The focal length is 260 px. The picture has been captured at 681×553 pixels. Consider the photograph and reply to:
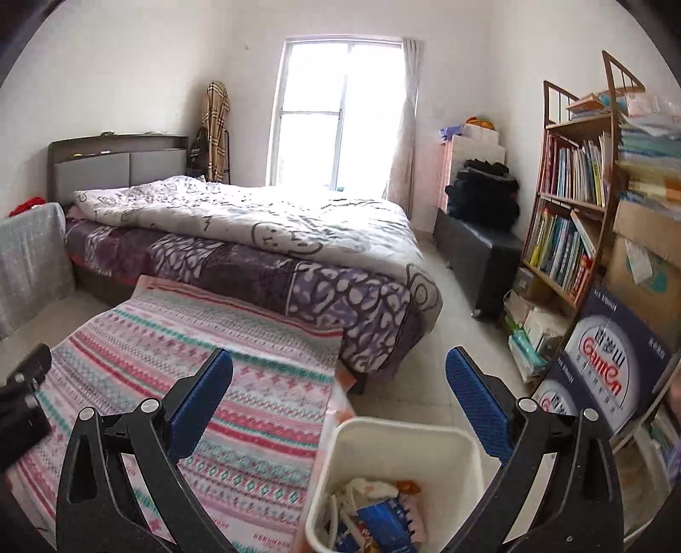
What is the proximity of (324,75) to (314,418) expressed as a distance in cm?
299.6

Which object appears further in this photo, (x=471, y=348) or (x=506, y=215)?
(x=506, y=215)

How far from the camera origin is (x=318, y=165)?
259.2cm

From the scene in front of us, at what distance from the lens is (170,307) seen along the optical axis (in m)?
0.540

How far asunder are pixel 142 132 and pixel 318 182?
1892mm

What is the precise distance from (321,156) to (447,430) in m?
2.706

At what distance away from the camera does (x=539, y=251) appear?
874 millimetres

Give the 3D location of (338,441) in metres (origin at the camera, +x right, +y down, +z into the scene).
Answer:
(-0.003, 0.235, 0.325)

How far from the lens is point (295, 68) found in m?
2.190

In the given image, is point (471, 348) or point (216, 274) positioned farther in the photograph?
point (471, 348)

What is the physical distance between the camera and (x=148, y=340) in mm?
424

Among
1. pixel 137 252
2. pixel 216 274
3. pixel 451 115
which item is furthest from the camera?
pixel 451 115

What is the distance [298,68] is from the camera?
2188 millimetres

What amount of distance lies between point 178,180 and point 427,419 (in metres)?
2.293

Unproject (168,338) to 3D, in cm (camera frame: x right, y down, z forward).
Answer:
(-34.9, 12.2, 44.0)

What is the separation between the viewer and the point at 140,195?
1.332 meters

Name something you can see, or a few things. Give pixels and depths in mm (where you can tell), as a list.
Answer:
- cloth-covered table (34, 266)
- white waste bin (400, 443): 354 mm
- bed (255, 238): 710 mm
- dark bench (481, 251): 1152 mm
- bookshelf (570, 221)

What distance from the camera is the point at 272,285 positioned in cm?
62.3
